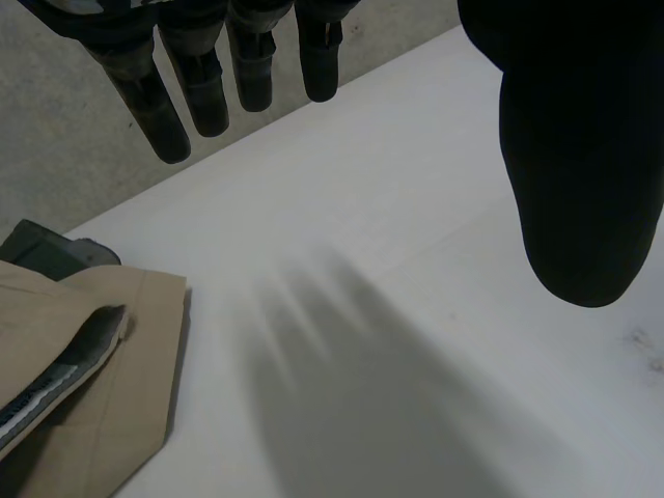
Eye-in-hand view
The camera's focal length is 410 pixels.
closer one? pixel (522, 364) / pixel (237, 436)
Pixel (522, 364)
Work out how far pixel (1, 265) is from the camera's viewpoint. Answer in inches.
10.5 in
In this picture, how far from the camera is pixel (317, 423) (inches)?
7.4 in
